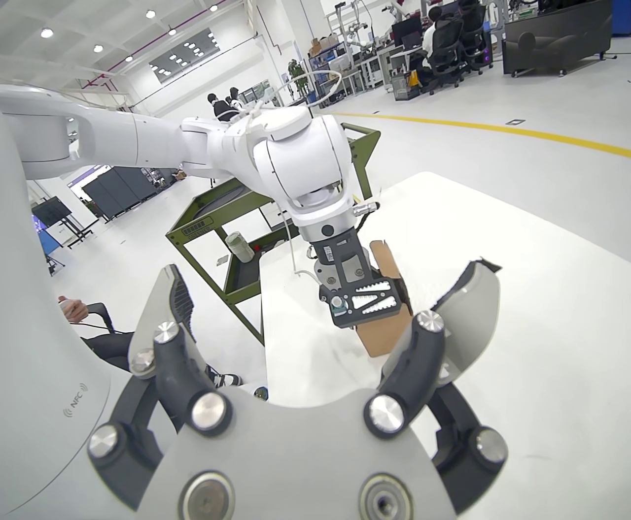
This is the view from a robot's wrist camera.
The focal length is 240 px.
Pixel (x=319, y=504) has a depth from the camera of 4.5 cm.
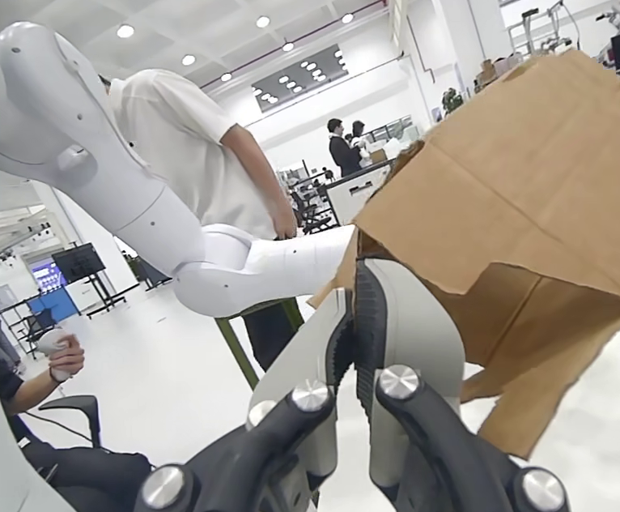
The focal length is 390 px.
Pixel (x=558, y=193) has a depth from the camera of 12.1 cm.
